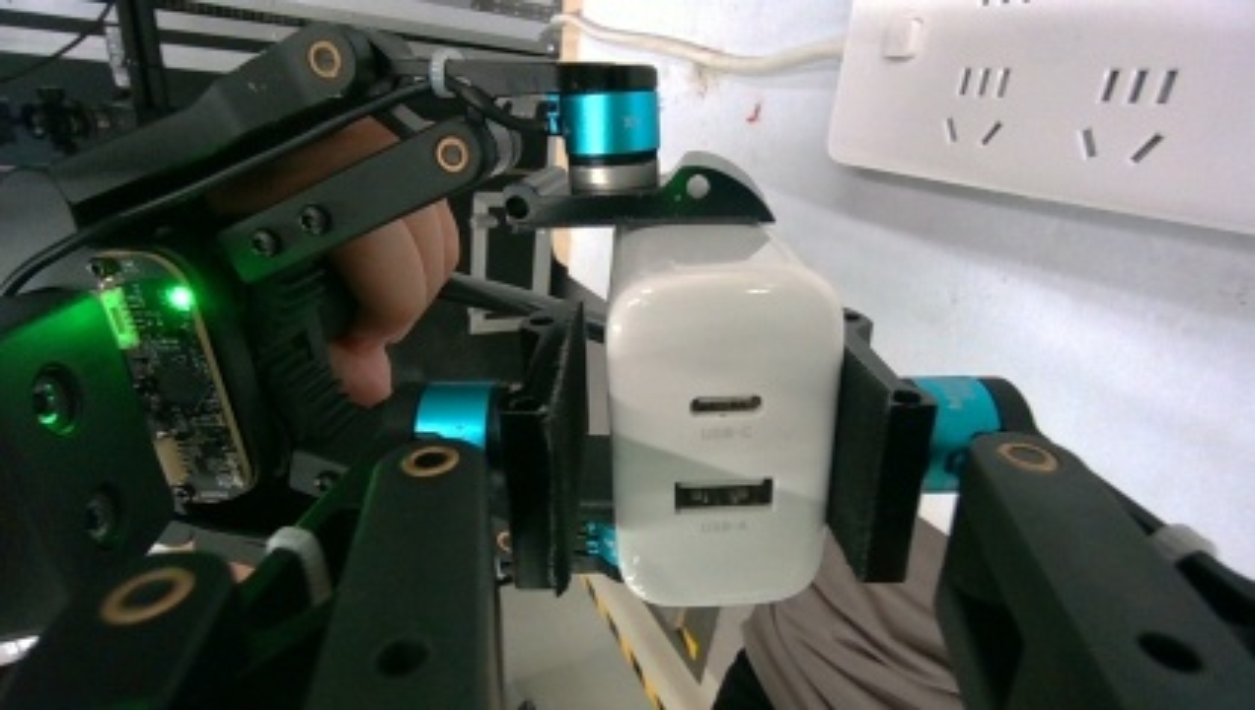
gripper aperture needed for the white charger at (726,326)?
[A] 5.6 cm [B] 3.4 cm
B
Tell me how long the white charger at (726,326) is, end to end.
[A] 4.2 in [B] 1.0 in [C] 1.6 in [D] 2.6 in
D
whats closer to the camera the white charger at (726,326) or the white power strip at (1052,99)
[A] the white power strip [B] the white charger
B
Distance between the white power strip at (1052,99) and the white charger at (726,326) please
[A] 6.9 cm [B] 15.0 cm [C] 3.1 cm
B
